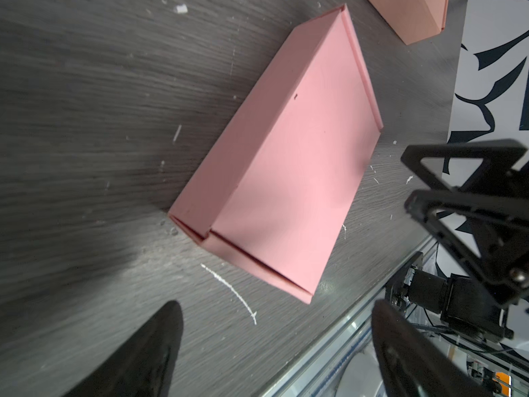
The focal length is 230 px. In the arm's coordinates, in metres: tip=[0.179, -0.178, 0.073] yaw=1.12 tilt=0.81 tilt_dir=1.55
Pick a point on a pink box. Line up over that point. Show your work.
Pink box: at (292, 167)
Going straight down, the gripper lands at: (199, 260)
Gap right in the image ≈ 0.037 m
Gap up in the image ≈ 0.054 m
Image right, in the arm's axes = (cos(yaw), sin(yaw)) = (cos(1.12), sin(1.12)) = (0.436, 0.900)
Image up, in the arm's axes = (-sin(yaw), cos(yaw)) = (-0.900, 0.436)
Move = gap right * image right + gap up * image up = 0.037 * (0.436, 0.900) + 0.054 * (-0.900, 0.436) = (-0.032, 0.057) m
Goal = tip + move = (0.179, -0.178) + (-0.032, 0.057) = (0.147, -0.121) m
Distance to move = sqrt((-0.032)^2 + 0.057^2) = 0.065 m
Lined up before moving (within 0.02 m)? 0.065 >= 0.02, so no
